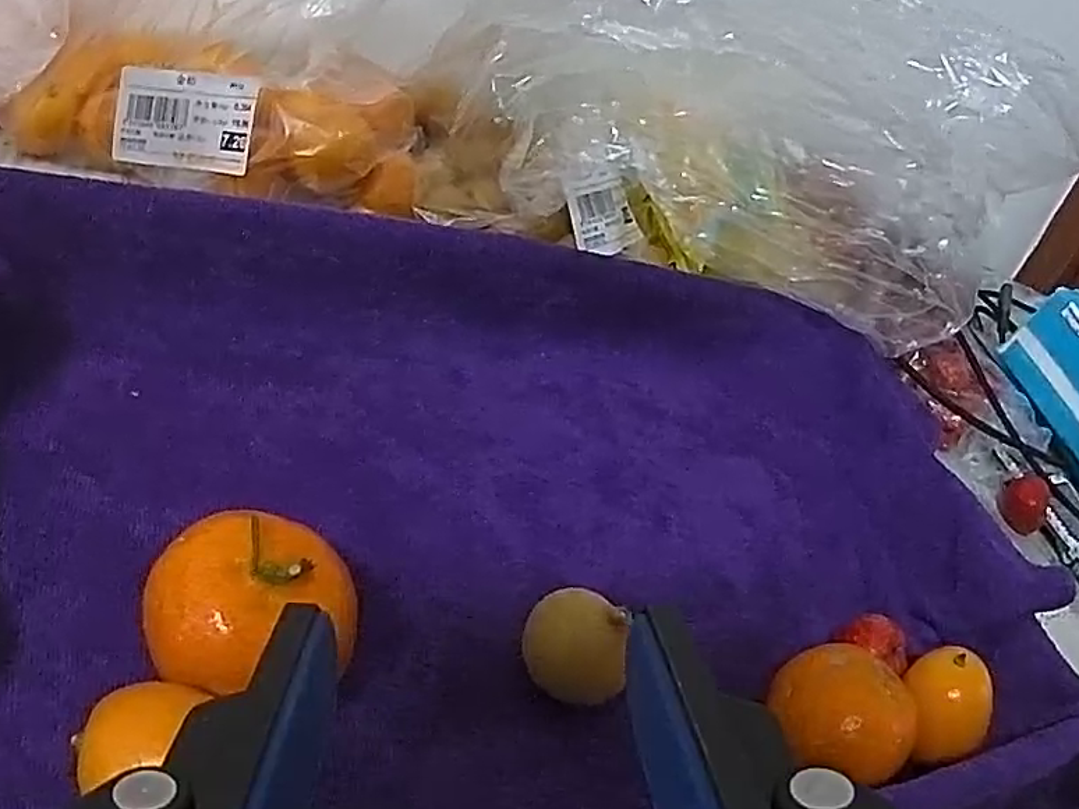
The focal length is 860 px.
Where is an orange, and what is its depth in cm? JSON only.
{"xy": [219, 585], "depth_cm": 15.0}
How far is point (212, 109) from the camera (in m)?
0.292
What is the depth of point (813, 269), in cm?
32.5
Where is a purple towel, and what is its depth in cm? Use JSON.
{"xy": [88, 370], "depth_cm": 22.3}
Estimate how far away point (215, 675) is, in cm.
14.8
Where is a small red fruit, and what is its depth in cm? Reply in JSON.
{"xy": [1025, 497], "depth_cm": 33.8}
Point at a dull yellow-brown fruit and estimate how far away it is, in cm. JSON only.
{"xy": [576, 635], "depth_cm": 18.8}
